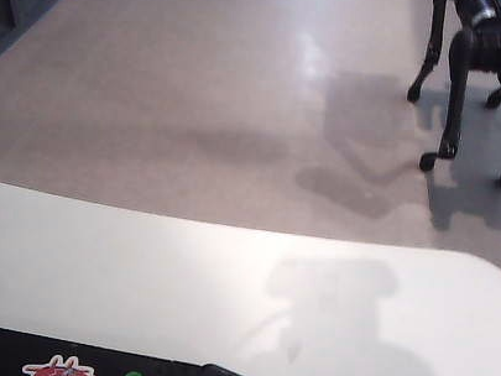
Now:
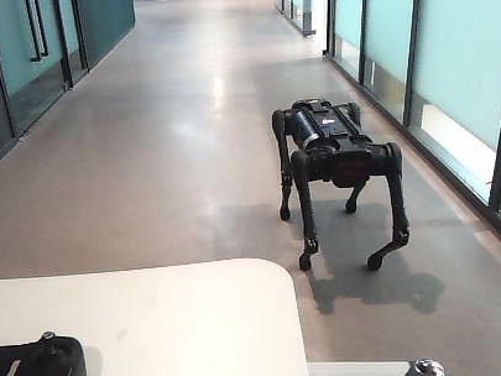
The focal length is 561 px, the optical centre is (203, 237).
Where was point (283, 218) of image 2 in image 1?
[411, 99]
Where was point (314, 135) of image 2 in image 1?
[490, 11]
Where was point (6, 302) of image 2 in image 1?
[141, 254]
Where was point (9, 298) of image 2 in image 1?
[144, 248]
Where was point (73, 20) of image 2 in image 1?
out of view
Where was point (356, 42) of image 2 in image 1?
out of view
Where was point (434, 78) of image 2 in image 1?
out of view
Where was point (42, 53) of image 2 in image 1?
out of view
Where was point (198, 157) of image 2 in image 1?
out of view
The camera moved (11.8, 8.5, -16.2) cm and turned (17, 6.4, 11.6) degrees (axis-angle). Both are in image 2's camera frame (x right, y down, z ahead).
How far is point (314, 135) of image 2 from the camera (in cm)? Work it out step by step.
Same point in image 1: (490, 11)
Lens distortion: small
With the camera's turn undone = (490, 11) rotated by (-17, -6.4, -11.6) degrees = (368, 153)
Parallax in x = 368 - 314 = 54 px
Pixels from centre = 368 - 203 = 165 px
Depth = (focal length × move right - pixels from centre × move ahead) / parallax = (561 × 11.8 - 165 × (-16.2)) / 54 = (6619.8 - (-2673)) / 54 = 9292.8 / 54 = 172.1 cm
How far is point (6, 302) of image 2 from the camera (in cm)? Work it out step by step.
Same point in image 1: (141, 254)
Lens distortion: small
With the camera's turn undone = (141, 254) rotated by (-17, -6.4, -11.6) degrees = (94, 449)
Parallax in y = 449 - 302 = 147 px
Pixels from centre = 449 - 237 = 212 px
Depth = (focal length × move down - pixels from centre × move ahead) / parallax = (561 × 8.5 - 212 × (-16.2)) / 147 = (4768.5 - (-3434.4)) / 147 = 8202.9 / 147 = 55.8 cm
